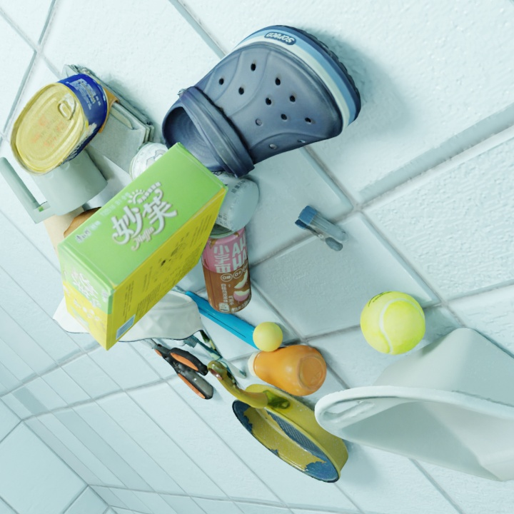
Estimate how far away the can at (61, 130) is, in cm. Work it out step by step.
Edge pixels: (96, 80), (20, 164)
Real size ≈ 13.2 cm
Size in pixels = sqrt((96 - 20)^2 + (164 - 80)^2) = 113 px
Focal length ≈ 660 px
Depth = focal length * real size / size in pixels = 660 * 13.2 / 113 = 77.1 cm
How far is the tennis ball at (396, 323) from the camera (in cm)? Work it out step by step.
Edge pixels: (359, 323), (425, 323)
Real size ≈ 6.8 cm
Size in pixels = 425 - 359 = 66 px
Depth = focal length * real size / size in pixels = 660 * 6.8 / 66 = 68.0 cm
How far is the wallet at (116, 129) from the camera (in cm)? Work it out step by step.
Edge pixels: (63, 69), (152, 141)
Real size ≈ 13.8 cm
Size in pixels = sqrt((152 - 63)^2 + (141 - 69)^2) = 114 px
Depth = focal length * real size / size in pixels = 660 * 13.8 / 114 = 79.9 cm
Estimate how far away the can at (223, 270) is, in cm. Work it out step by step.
Edge pixels: (222, 236), (230, 313)
Real size ≈ 9.5 cm
Size in pixels = sqrt((230 - 222)^2 + (313 - 236)^2) = 77 px
Depth = focal length * real size / size in pixels = 660 * 9.5 / 77 = 81.4 cm
